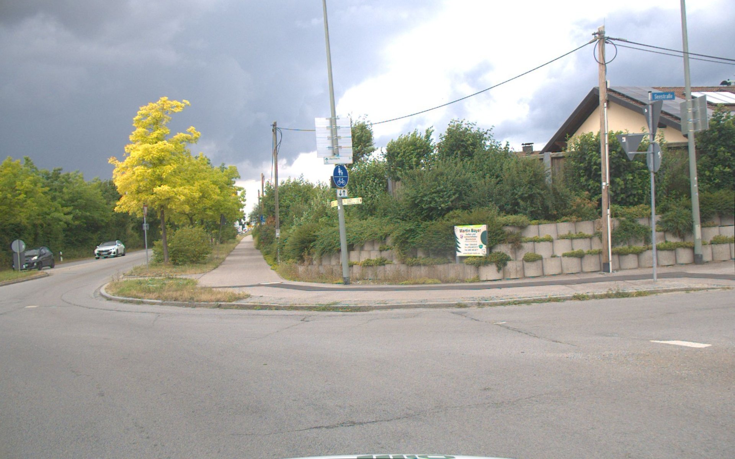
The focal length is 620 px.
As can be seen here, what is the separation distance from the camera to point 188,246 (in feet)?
105

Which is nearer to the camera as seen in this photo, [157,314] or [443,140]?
[157,314]

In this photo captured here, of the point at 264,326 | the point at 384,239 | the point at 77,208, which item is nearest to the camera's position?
the point at 264,326

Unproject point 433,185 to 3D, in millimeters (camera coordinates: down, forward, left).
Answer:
(-1017, 16431, -1599)

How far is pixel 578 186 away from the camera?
16.7m

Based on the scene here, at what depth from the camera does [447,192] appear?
640 inches

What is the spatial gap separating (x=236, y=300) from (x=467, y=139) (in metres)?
8.07

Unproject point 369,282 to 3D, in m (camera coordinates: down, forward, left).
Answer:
(1.40, 15.88, 0.09)

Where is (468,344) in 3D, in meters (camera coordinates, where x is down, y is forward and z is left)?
(1.43, 7.83, -1.21)

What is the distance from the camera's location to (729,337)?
733 centimetres

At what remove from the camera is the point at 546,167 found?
1528 cm

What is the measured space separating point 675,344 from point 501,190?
939 cm

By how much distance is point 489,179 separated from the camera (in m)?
15.8

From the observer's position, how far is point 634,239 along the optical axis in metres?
15.2

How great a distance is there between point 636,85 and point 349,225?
921 inches

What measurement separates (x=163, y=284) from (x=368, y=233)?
19.8ft

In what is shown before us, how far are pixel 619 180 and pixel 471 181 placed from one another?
12.2ft

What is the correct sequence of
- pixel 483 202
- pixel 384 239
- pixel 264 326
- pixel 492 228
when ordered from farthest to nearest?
pixel 384 239 → pixel 483 202 → pixel 492 228 → pixel 264 326

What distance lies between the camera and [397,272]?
1692 centimetres

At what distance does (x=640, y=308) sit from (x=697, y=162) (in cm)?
679

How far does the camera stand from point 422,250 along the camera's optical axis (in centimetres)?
1656

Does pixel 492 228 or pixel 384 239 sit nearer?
pixel 492 228
